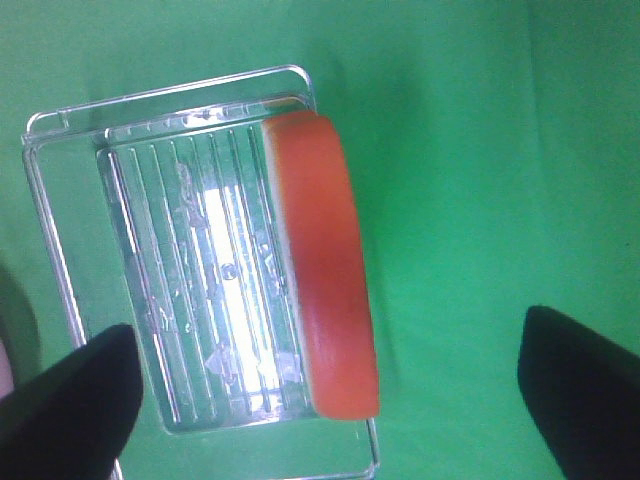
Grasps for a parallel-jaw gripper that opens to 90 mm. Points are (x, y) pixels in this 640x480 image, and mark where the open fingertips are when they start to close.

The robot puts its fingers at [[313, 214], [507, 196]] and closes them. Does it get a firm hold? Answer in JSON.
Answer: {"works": false, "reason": "finger_hits_object"}

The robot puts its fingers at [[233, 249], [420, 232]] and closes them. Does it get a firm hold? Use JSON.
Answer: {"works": true}

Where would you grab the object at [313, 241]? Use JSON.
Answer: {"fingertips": [[261, 263], [396, 244]]}

